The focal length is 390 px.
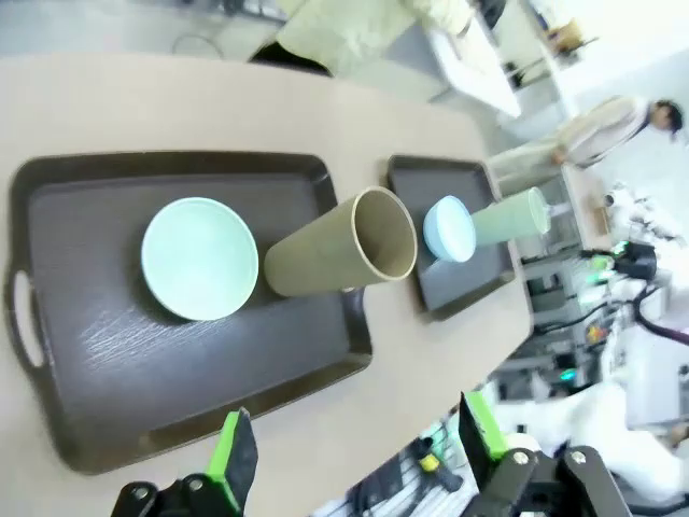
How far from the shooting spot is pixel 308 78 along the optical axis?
0.59m

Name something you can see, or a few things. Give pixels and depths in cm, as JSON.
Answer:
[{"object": "tan tabletop", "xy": [431, 354], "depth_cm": 64.4}, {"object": "tall brown matte cup", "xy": [323, 259], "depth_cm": 36.4}]

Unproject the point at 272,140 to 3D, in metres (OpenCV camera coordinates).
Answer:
(-0.090, -0.171, 0.507)

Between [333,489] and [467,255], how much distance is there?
1.522 feet

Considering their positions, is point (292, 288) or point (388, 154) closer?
point (292, 288)

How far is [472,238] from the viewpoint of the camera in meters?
0.71

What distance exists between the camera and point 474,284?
0.76 meters

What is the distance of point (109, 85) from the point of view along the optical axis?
34.3 cm

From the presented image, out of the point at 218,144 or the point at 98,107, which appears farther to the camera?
the point at 218,144

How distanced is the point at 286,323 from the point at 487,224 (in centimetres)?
45.9

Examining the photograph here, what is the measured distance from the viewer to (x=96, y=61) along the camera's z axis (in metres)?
0.33

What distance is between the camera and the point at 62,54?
300 mm

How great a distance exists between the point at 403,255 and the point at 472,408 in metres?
0.25

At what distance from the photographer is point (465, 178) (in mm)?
841

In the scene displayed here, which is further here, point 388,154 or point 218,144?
point 388,154

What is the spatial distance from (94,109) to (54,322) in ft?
0.72

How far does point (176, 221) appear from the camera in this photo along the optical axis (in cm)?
36.4

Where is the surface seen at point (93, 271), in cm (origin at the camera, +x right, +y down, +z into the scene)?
(-22.7, 0.5, 31.2)
